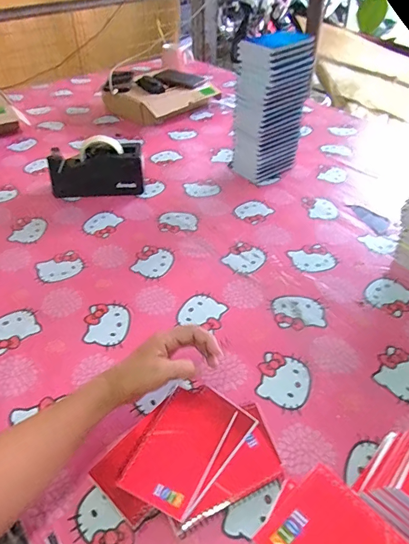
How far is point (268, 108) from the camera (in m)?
0.83
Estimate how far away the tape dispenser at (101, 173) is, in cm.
87.6
